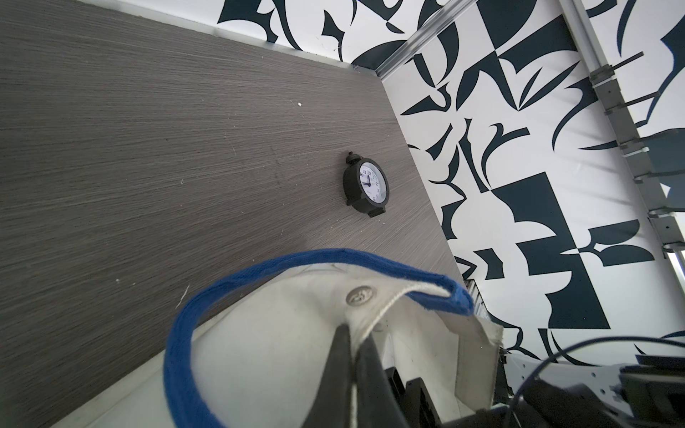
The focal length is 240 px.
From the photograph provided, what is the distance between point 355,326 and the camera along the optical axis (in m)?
0.091

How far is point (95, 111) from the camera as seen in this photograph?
25.1cm

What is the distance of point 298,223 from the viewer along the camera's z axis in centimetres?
38.6

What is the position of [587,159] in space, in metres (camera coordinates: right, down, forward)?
(0.564, -0.102, 0.565)

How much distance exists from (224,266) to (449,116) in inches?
27.95

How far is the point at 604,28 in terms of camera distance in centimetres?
49.4

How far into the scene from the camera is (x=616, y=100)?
501 mm

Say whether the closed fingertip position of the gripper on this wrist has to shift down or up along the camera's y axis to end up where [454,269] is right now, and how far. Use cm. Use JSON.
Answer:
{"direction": "down", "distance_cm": 13.3}

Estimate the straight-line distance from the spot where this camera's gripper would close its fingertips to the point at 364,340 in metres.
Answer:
0.015

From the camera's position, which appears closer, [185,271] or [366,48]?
[185,271]

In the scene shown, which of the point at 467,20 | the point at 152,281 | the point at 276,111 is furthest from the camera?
the point at 467,20

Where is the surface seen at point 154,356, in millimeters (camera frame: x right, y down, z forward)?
(-184, 134, 228)

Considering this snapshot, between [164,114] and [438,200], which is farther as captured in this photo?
[438,200]

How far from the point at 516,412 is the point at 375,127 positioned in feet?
1.967

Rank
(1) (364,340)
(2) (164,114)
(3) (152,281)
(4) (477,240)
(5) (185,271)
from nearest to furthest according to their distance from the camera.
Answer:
(1) (364,340) → (3) (152,281) → (5) (185,271) → (2) (164,114) → (4) (477,240)

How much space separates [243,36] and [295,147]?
0.731 ft

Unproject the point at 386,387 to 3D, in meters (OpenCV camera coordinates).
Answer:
(0.010, 0.047, 0.066)

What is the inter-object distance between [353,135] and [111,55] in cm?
41.1

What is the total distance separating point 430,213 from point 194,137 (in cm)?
63.1

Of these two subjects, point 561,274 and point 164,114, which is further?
point 561,274

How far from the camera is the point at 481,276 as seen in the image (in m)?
0.782

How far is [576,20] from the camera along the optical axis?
20.01 inches

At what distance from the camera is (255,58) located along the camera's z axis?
427 millimetres

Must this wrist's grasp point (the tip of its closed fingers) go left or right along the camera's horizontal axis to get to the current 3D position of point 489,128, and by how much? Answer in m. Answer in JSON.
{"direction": "right", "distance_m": 0.395}

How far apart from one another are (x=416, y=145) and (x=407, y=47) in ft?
0.913

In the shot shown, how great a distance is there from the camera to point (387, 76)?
81.5 centimetres

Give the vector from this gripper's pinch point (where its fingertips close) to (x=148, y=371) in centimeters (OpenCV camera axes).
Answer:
(-18.3, 9.1, 12.3)
